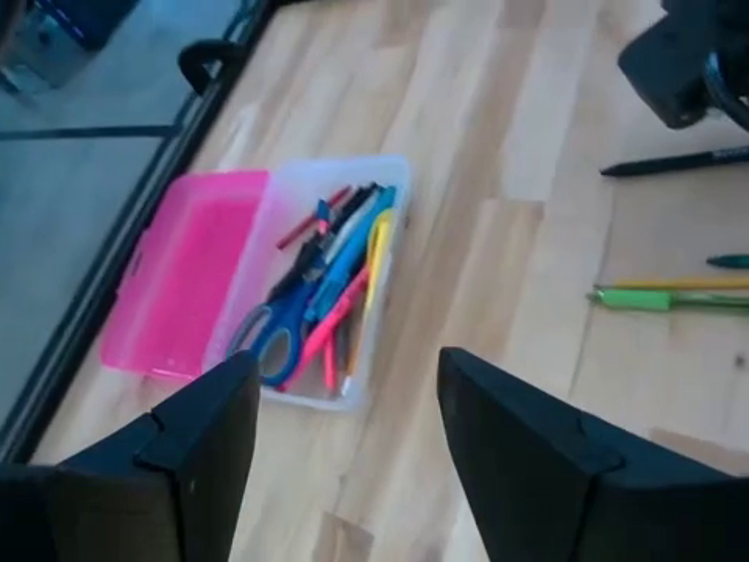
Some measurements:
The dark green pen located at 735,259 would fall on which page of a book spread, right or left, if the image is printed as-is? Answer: right
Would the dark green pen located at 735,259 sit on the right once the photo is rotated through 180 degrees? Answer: no
